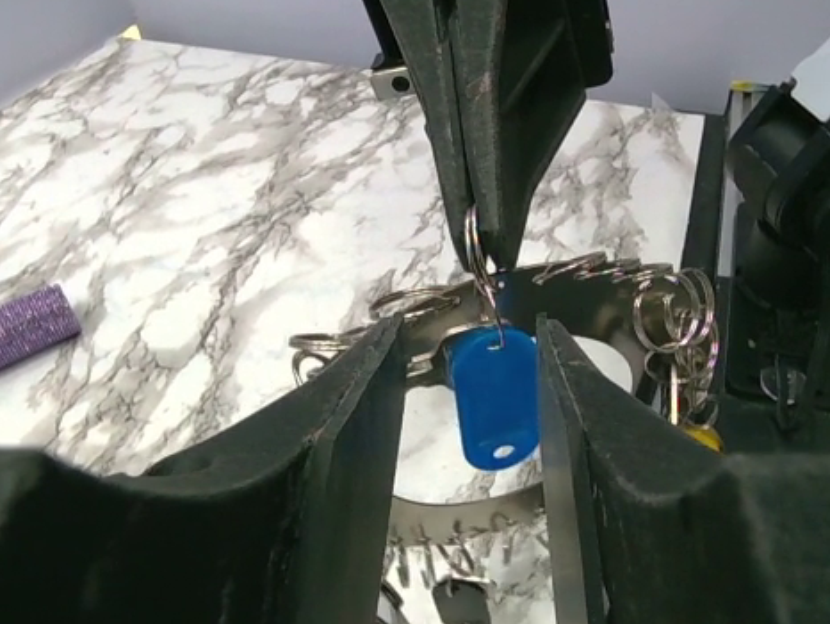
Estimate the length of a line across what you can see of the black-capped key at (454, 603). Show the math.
Real size ≈ 2.5 cm
Edge pixels: (435, 603), (487, 603)
Apparent size = 487 − 435 = 52 px
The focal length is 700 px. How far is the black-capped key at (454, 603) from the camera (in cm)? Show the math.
Depth = focal length × real size / apparent size = 700 × 2.5 / 52 = 33.7 cm
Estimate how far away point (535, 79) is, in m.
0.195
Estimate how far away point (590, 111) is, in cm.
70.3
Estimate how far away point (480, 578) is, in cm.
35.1
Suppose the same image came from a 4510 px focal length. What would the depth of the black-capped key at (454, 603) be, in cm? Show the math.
Depth = focal length × real size / apparent size = 4510 × 2.5 / 52 = 216.8 cm
